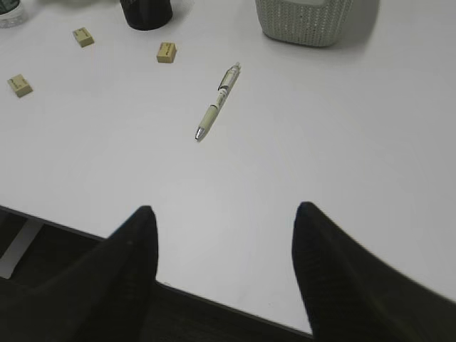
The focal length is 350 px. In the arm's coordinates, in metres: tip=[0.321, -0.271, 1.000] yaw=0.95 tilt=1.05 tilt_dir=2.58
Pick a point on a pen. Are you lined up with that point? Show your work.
Pen: at (217, 103)
Spot straight below the gripper: (249, 335)
Gap right in the image ~ -0.025 m
Gap up in the image ~ 0.269 m
Image right, in the arm's axes = (cos(yaw), sin(yaw)) = (cos(0.95), sin(0.95)) = (0.582, 0.813)
Image up, in the arm's axes = (-sin(yaw), cos(yaw)) = (-0.813, 0.582)
Move = gap right * image right + gap up * image up = -0.025 * (0.582, 0.813) + 0.269 * (-0.813, 0.582) = (-0.233, 0.136) m
Goal = tip + move = (0.321, -0.271) + (-0.233, 0.136) = (0.088, -0.135) m
Length of the move = sqrt((-0.233)**2 + 0.136**2) = 0.270 m
Lined up (within 0.02 m)? 0.270 >= 0.02, so no
